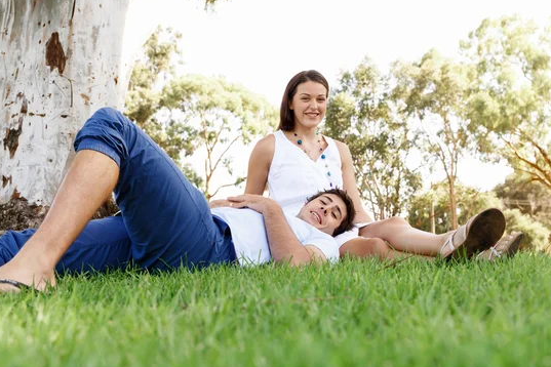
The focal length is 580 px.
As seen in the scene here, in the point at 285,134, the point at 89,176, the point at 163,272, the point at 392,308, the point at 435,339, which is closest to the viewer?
the point at 435,339

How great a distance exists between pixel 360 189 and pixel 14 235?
21.9 m

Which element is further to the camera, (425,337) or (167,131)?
(167,131)

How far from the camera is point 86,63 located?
4841mm

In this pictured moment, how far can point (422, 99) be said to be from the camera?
23.9 m

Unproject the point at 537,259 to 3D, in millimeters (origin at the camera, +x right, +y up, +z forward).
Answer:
(1525, -446, 3373)

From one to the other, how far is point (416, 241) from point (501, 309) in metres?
2.36

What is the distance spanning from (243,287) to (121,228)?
55.7 inches

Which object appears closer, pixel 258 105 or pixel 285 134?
pixel 285 134

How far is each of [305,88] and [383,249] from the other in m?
2.05

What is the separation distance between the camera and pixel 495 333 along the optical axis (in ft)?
4.21

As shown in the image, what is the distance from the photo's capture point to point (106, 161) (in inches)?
99.8

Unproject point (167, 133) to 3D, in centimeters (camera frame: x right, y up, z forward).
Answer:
(-450, 208, 2404)

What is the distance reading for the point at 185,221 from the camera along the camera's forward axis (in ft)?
9.84

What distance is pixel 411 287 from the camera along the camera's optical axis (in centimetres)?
199

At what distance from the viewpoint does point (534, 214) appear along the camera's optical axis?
28616 mm

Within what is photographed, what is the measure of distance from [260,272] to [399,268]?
75 centimetres

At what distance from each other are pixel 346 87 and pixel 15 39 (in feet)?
69.2

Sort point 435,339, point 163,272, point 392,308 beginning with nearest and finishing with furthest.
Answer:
point 435,339
point 392,308
point 163,272

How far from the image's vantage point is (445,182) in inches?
981

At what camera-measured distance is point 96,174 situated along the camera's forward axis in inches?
97.9

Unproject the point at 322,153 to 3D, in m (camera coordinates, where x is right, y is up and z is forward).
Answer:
(0.44, 0.28, 5.43)

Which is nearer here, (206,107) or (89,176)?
(89,176)
